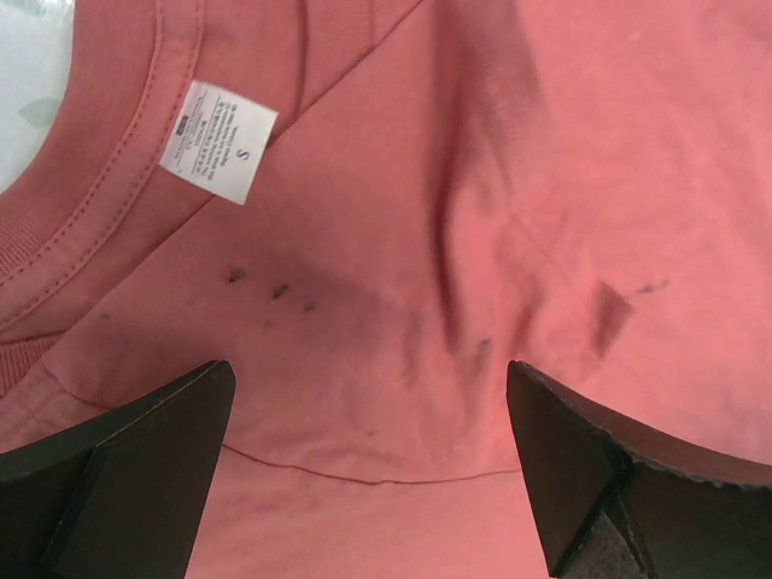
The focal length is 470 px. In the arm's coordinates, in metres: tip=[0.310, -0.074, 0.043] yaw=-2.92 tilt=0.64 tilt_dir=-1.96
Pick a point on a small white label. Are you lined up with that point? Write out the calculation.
Small white label: at (215, 147)
Spot straight below the gripper: (337, 334)
Gap right in the picture ~ -0.036 m
Gap up in the picture ~ 0.067 m
Picture right, in the arm's axes = (cos(yaw), sin(yaw)) = (cos(-2.92), sin(-2.92)) = (-0.976, -0.220)
Picture up, in the arm's axes = (-sin(yaw), cos(yaw)) = (0.220, -0.976)
Move = gap right * picture right + gap up * picture up = -0.036 * (-0.976, -0.220) + 0.067 * (0.220, -0.976) = (0.050, -0.057) m
Target = tip + move = (0.310, -0.074) + (0.050, -0.057) = (0.360, -0.131) m
Distance to move = sqrt(0.050**2 + (-0.057)**2) = 0.076 m
Lined up (within 0.02 m)? 0.076 >= 0.02, so no
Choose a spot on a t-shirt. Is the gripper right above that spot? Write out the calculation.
T-shirt: at (497, 181)
Spot straight below the gripper: (337, 334)
Gap right in the picture ~ 0.066 m
Gap up in the picture ~ 0.054 m
Picture right, in the arm's axes = (cos(yaw), sin(yaw)) = (cos(-2.92), sin(-2.92)) = (-0.976, -0.220)
Picture up, in the arm's axes = (-sin(yaw), cos(yaw)) = (0.220, -0.976)
Move = gap right * picture right + gap up * picture up = 0.066 * (-0.976, -0.220) + 0.054 * (0.220, -0.976) = (-0.053, -0.067) m
Target = tip + move = (0.310, -0.074) + (-0.053, -0.067) = (0.257, -0.141) m
Distance to move = sqrt((-0.053)**2 + (-0.067)**2) = 0.085 m
Lined up (within 0.02 m)? 0.085 >= 0.02, so no
